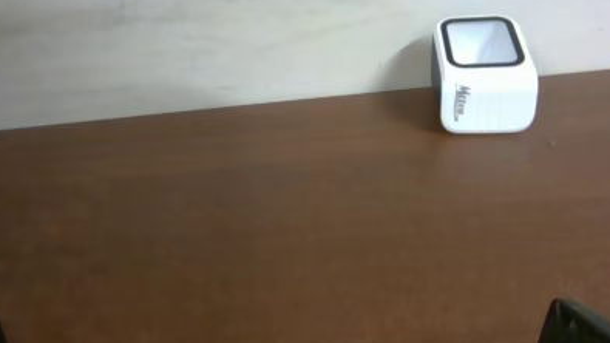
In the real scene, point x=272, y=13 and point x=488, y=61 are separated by 0.24 m, point to point.
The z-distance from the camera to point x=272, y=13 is 0.57 m.
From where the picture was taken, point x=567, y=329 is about 0.08 m away.
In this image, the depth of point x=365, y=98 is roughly 0.62 m.
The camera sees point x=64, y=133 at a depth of 0.58 m.
